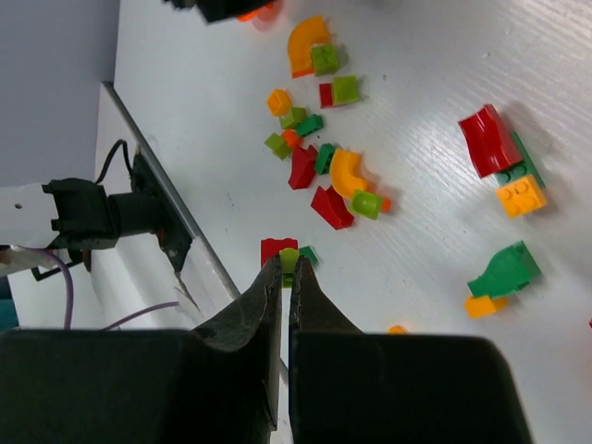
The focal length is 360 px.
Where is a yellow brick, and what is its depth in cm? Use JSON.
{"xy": [521, 196], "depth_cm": 17.0}
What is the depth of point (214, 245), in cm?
44.5
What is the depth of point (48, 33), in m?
0.565
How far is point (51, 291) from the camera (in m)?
2.293
